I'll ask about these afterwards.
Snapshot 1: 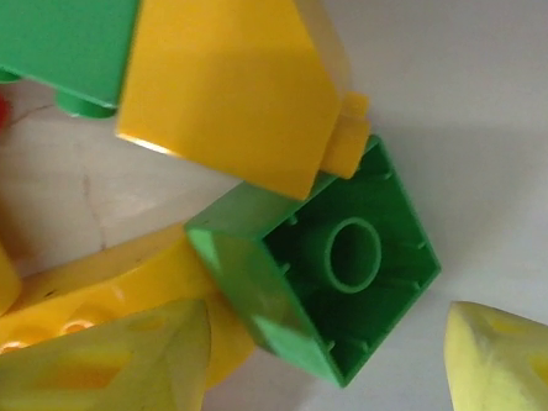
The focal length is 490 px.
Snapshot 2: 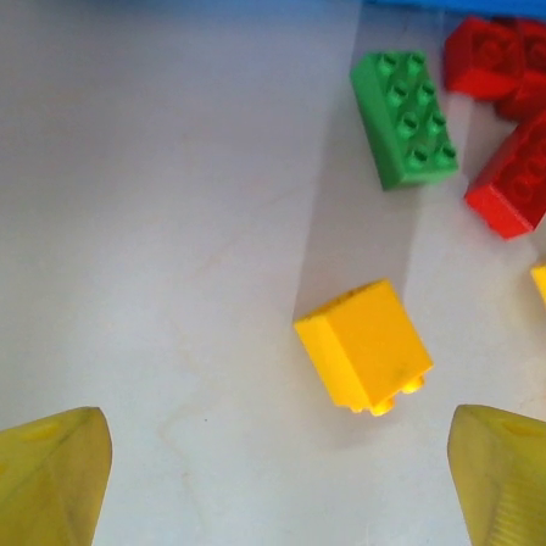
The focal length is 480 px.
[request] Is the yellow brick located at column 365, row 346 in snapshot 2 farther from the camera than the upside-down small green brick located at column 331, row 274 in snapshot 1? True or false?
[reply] True
